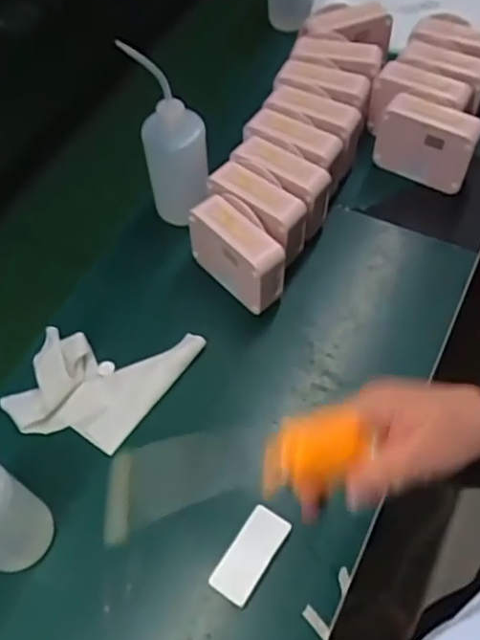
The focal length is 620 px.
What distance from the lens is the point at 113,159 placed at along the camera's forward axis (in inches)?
30.80

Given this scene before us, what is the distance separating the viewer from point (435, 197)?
2.726 feet

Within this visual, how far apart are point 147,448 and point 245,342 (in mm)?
166

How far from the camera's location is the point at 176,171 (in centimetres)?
74.6

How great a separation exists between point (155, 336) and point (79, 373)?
0.098m

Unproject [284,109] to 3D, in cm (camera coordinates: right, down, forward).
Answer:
(5.7, -26.9, 80.2)

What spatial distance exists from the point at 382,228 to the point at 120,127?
355 mm

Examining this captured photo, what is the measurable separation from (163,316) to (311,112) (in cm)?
31.9

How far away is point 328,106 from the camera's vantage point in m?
0.793

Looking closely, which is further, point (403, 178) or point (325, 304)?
point (403, 178)

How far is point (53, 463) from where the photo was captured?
67.2 centimetres

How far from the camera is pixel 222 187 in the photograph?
2.413 ft

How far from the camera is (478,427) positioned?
41.6 cm

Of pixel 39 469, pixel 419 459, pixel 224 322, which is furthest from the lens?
pixel 224 322

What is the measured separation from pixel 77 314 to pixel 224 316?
0.171m

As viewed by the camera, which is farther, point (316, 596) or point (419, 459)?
point (316, 596)

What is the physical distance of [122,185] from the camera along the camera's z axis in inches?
31.48

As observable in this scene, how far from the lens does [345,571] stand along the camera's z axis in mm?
601

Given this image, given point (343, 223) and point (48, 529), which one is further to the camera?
point (343, 223)

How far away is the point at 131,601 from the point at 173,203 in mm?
461

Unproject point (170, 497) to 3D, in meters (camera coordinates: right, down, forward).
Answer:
(-0.075, 0.191, 0.668)

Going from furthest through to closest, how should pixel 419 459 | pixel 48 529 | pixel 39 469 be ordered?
pixel 39 469
pixel 48 529
pixel 419 459

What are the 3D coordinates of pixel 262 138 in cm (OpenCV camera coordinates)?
(2.8, -22.5, 77.7)
